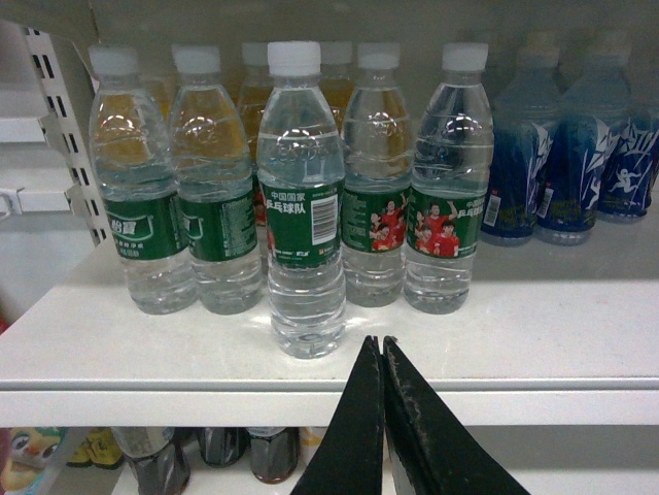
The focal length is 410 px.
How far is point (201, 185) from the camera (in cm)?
32.0
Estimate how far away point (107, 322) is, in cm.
37.6
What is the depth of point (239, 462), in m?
0.560
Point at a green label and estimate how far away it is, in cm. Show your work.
Location: (147, 232)
Edge pixels: (112, 233), (181, 221)
Apparent span = √((181 − 112)² + (233 − 221)²) = 70 px
Physical span ≈ 5.7 cm
Distance = focal length × physical span / apparent span = 410 × 5.7 / 70 = 33.4 cm
